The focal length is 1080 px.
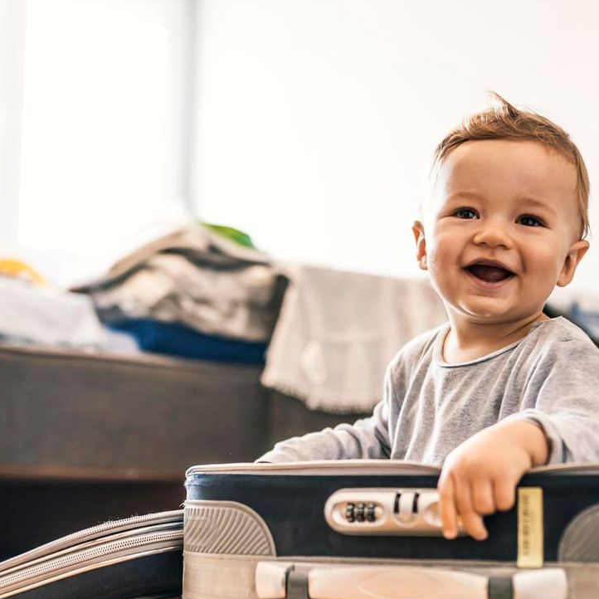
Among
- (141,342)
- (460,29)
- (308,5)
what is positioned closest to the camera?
(141,342)

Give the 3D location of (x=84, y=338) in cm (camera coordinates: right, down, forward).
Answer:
(-39, 7, 197)

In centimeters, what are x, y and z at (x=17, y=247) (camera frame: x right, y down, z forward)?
(-96, -18, 372)

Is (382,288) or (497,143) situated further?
(382,288)

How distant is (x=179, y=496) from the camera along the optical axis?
220 cm

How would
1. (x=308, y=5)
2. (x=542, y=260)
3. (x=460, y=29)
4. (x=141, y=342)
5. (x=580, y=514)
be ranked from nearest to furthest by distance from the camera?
(x=580, y=514) → (x=542, y=260) → (x=141, y=342) → (x=460, y=29) → (x=308, y=5)

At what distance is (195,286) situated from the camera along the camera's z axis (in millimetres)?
2004

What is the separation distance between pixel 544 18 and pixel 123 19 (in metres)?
1.92

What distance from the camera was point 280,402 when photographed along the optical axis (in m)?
2.04

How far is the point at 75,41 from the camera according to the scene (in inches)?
157

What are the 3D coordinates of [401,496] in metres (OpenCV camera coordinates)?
(0.07, 0.13, 0.73)

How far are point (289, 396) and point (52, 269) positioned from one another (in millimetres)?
1969

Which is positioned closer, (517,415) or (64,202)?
(517,415)

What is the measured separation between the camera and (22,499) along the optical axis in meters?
2.19

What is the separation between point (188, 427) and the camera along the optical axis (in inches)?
78.2

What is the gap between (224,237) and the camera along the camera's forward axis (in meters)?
2.14

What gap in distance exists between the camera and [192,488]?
840mm

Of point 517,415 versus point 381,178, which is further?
point 381,178

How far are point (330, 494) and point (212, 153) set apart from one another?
343 cm

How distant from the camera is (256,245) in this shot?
385 centimetres

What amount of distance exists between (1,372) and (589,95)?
5.09ft

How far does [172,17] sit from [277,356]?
2.54 m

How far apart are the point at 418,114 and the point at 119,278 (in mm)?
1322
